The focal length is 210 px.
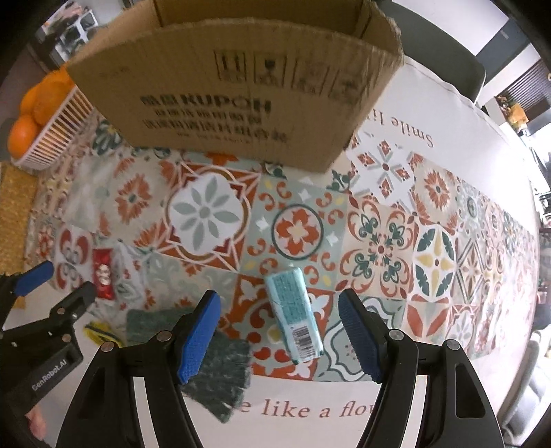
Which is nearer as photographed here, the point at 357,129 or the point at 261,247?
the point at 357,129

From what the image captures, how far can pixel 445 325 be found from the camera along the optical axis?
202 mm

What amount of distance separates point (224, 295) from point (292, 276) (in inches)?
3.16

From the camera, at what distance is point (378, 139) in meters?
0.226

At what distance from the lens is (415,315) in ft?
0.658

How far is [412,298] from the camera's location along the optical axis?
7.98 inches

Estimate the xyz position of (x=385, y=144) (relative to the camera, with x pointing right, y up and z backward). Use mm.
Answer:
(136, 117, -226)

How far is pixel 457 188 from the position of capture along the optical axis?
231mm

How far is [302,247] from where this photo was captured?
201mm

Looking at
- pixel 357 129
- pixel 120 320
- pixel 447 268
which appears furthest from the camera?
pixel 447 268

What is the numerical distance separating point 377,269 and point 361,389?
143 mm

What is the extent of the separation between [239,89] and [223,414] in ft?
0.796

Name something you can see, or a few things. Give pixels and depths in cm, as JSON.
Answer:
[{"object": "patterned tabletop", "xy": [396, 241], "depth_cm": 21.0}]

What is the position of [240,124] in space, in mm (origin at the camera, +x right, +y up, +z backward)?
(-29, 85, -143)

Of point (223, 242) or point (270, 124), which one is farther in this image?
point (223, 242)

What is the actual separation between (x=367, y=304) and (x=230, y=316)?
0.137 metres

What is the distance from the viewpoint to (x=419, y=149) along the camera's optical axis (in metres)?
0.232

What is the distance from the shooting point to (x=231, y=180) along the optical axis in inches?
8.05
